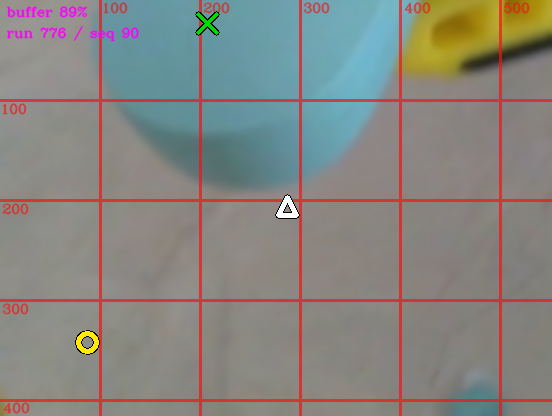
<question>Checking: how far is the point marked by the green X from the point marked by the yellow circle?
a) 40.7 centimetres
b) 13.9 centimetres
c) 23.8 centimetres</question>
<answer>c</answer>
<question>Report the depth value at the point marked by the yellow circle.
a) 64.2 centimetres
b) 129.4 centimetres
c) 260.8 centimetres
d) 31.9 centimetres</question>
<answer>d</answer>
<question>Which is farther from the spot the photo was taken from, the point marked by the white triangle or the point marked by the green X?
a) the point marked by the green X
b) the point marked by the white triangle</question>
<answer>b</answer>
